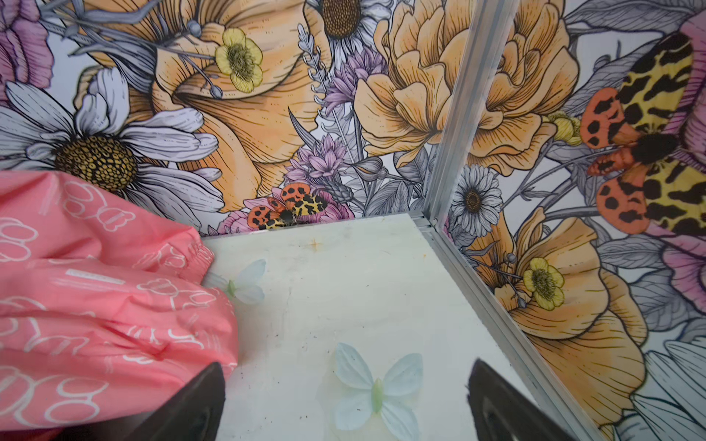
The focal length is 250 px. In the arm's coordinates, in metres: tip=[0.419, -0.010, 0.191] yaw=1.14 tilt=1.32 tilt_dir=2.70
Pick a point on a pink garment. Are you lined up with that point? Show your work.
Pink garment: at (114, 326)
Where the gripper would land if lowered vertically: below the picture
Gap right in the picture ≈ -0.198 m
Gap up in the picture ≈ 0.076 m
Picture right, in the arm's axes = (cos(yaw), sin(yaw)) = (cos(1.14), sin(1.14)) = (0.418, 0.909)
Picture up, in the arm's axes = (-sin(yaw), cos(yaw)) = (-0.909, 0.418)
Move = gap right * picture right + gap up * picture up = -0.198 * (0.418, 0.909) + 0.076 * (-0.909, 0.418) = (-0.152, -0.148) m
New position = tip + move = (0.419, -0.010) + (-0.152, -0.148) = (0.267, -0.158) m
Distance to move = sqrt((-0.152)^2 + (-0.148)^2) = 0.212 m
Lined up (within 0.02 m)? 0.212 >= 0.02, so no
